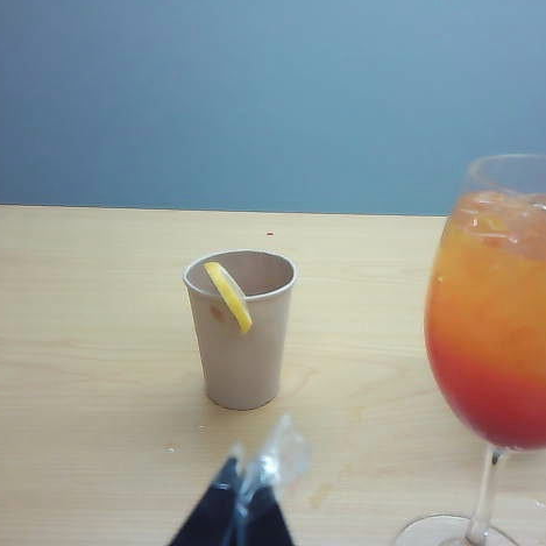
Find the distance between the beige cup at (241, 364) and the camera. approximately 13.5 inches
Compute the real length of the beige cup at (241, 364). approximately 4.3 inches
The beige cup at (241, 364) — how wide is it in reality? approximately 2.3 inches
